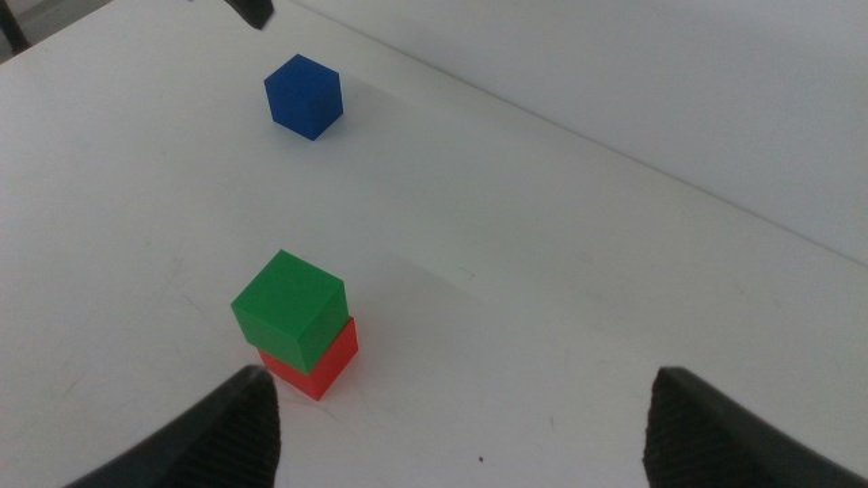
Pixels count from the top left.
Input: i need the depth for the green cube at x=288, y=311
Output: Approx. 38.4 cm
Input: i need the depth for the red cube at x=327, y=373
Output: Approx. 44.3 cm
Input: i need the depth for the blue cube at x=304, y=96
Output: Approx. 56.8 cm
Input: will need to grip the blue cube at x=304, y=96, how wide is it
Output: Approx. 7.8 cm
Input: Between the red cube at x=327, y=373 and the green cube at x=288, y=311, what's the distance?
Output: Approx. 8.0 cm
